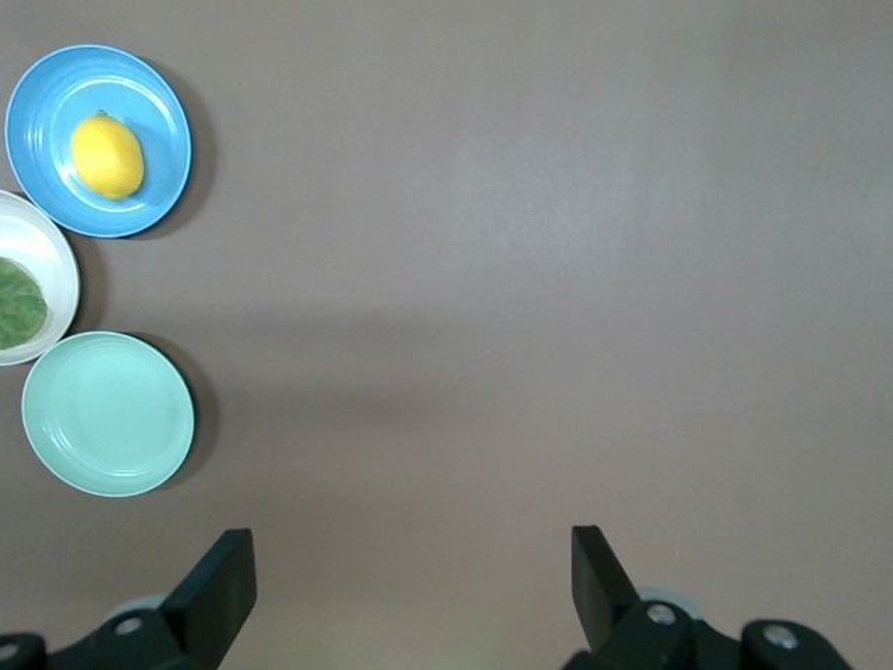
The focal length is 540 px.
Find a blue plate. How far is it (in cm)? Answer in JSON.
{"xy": [156, 182], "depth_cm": 59.8}
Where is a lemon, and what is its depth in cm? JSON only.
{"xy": [105, 155], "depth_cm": 53.7}
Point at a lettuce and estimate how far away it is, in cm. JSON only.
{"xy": [18, 304], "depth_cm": 59.9}
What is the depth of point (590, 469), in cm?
65.1
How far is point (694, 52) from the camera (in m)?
0.576
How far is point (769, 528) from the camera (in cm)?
66.0
